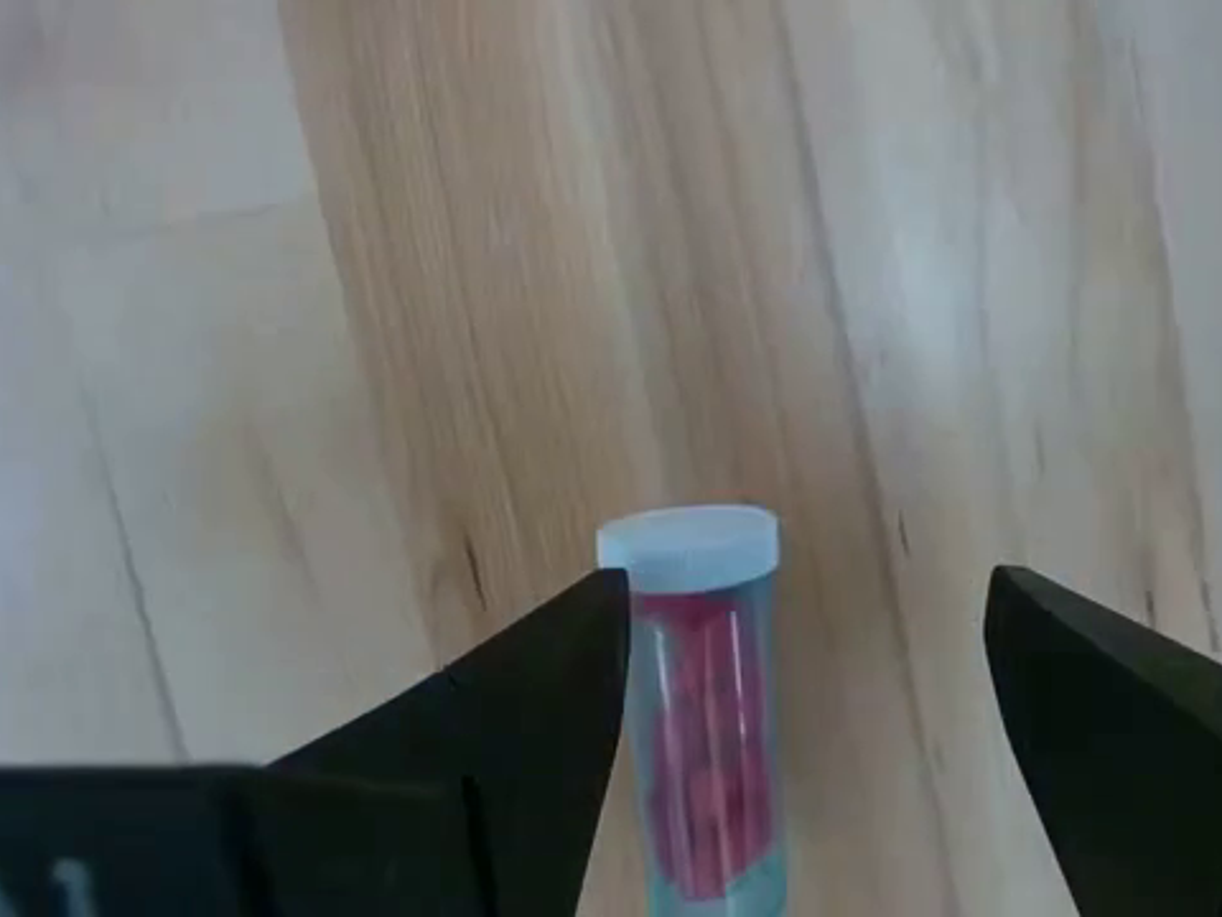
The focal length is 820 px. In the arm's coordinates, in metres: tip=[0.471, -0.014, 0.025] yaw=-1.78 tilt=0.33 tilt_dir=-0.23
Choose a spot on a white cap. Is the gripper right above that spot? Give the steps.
White cap: at (688, 548)
Spot straight below the gripper: (798, 570)
Offset right in the image ≈ -0.017 m
Offset up in the image ≈ 0.007 m
Image right, in the arm's axes = (cos(yaw), sin(yaw)) = (cos(-1.78), sin(-1.78)) = (-0.208, -0.978)
Image up, in the arm's axes = (-sin(yaw), cos(yaw)) = (0.978, -0.208)
Move = offset right × image right + offset up × image up = -0.017 × (-0.208, -0.978) + 0.007 × (0.978, -0.208) = (0.010, 0.015) m
New position = tip + move = (0.471, -0.014) + (0.010, 0.015) = (0.481, 0.001) m
Length of the move = √(0.010² + 0.015²) = 0.018 m
Lined up (within 0.02 m)? 0.018 < 0.02, so yes
